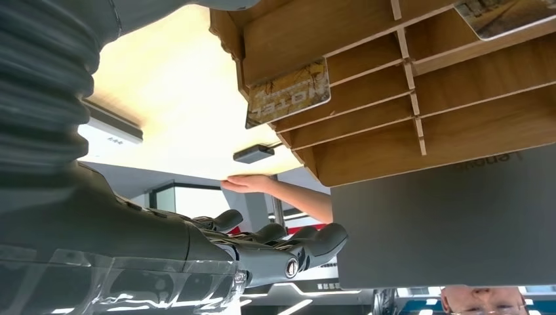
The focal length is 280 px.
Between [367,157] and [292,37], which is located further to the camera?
[367,157]

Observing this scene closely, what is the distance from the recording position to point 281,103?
168 mm

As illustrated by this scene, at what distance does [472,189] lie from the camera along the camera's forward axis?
29.5 cm

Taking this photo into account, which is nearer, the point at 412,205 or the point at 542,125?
the point at 542,125

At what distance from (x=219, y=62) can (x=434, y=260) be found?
0.30 m

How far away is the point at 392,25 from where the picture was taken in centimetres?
15.4

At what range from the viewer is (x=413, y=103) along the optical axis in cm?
19.7

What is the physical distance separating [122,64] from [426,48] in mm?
265

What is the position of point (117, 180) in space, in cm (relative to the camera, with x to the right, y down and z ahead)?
(-177.6, 22.1, 312.0)

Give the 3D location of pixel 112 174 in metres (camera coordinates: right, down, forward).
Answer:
(-1.733, 0.147, 2.947)

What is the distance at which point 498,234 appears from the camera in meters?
0.27

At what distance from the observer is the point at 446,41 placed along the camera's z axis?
0.17 m

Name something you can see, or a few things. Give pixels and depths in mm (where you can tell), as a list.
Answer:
- tray (419, 125)
- hotel key card (289, 92): 170 mm

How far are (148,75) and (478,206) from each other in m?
0.37

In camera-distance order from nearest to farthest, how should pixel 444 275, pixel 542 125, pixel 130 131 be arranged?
pixel 542 125, pixel 444 275, pixel 130 131

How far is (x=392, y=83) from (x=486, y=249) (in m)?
0.20

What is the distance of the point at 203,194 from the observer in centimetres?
397.1

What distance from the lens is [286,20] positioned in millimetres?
188
